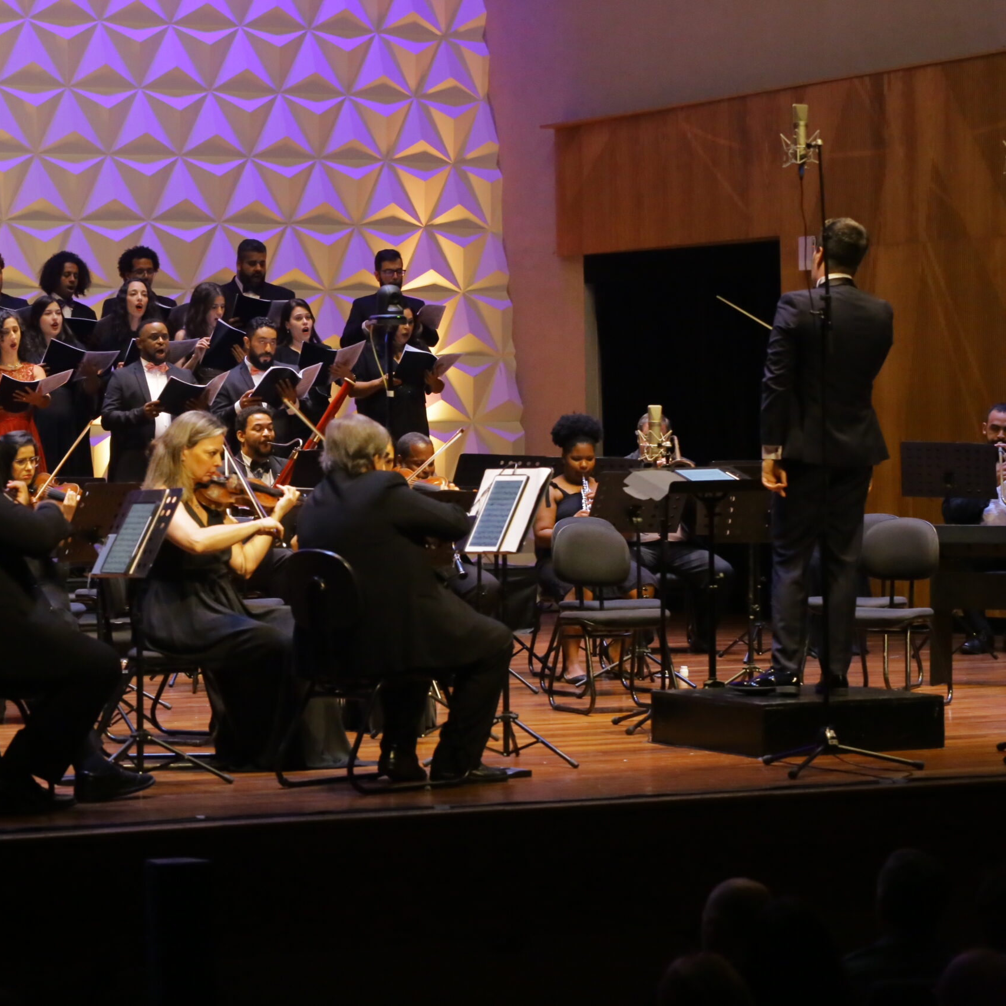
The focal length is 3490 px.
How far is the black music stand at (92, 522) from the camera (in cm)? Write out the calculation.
Edge pixels: (107, 482), (60, 563)
Real size ~ 31.2 cm
Size in pixels = sqrt((107 - 60)**2 + (563 - 482)**2) = 94 px
Depth = focal length * real size / size in pixels = 3490 * 31.2 / 94 = 1158.4 cm
